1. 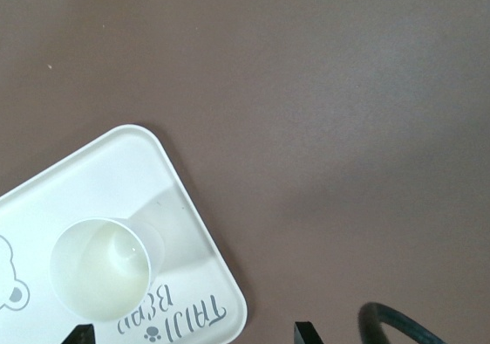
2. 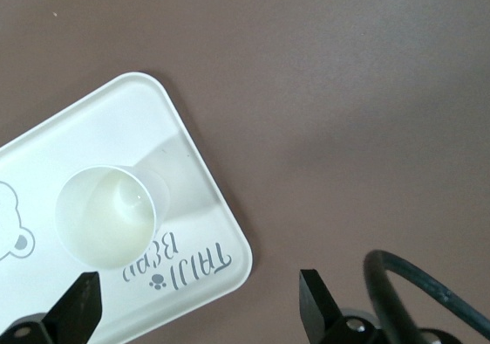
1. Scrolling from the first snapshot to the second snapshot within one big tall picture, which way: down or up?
Down
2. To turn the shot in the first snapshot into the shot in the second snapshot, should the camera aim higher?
No
